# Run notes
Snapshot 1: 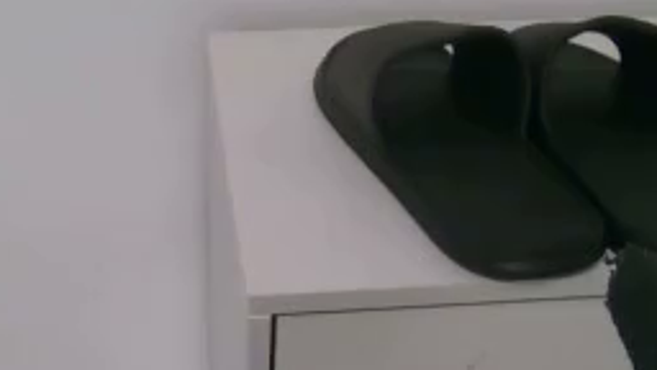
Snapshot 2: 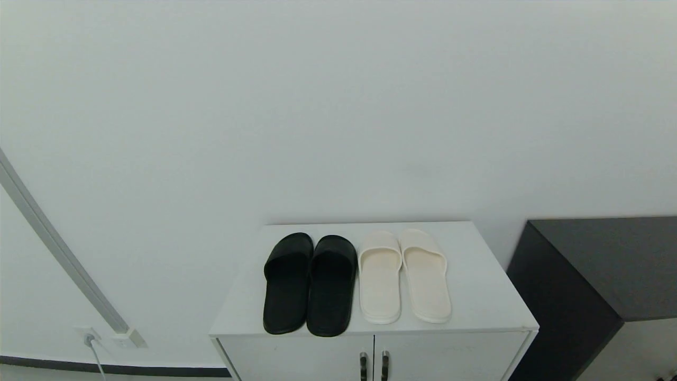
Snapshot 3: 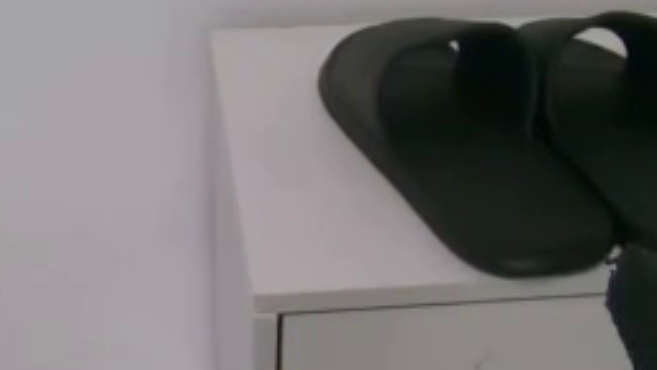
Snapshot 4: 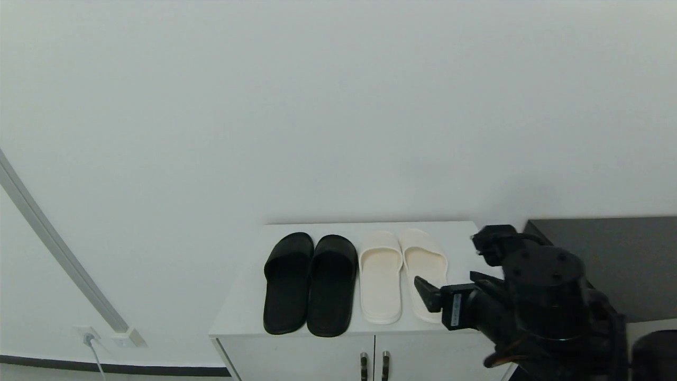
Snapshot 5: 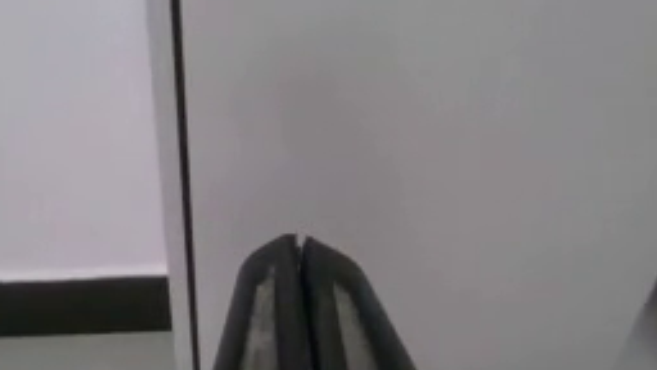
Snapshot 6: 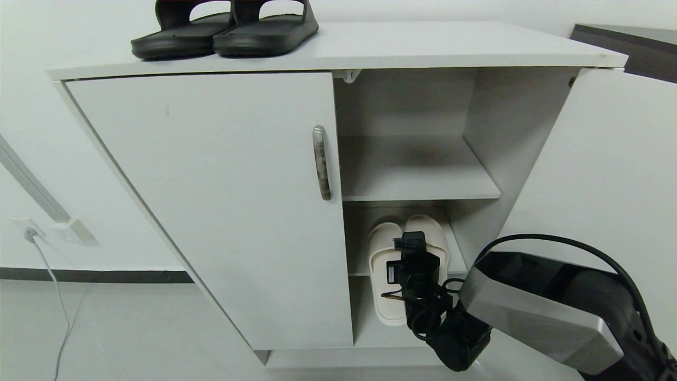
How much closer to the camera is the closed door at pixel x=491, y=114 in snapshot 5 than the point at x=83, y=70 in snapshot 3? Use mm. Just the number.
201
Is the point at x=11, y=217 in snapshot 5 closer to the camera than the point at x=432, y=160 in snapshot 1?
no
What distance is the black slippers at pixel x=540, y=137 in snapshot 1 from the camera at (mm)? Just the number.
436
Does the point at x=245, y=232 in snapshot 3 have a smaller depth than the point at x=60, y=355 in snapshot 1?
yes
